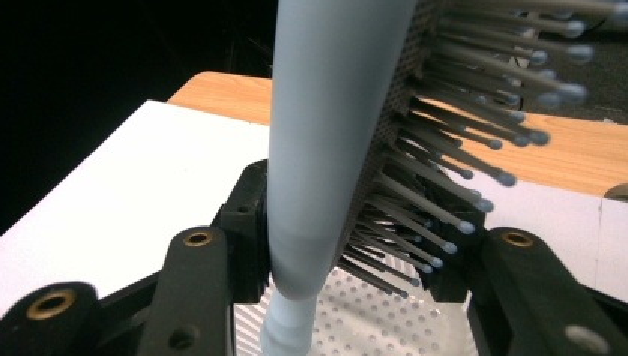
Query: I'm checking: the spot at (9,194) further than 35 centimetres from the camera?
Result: Yes
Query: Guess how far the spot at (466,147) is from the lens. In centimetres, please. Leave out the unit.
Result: 29.7
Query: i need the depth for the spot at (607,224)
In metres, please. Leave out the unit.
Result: 0.213
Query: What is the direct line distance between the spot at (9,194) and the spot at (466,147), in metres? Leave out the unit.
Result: 1.068
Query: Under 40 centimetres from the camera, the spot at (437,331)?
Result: Yes
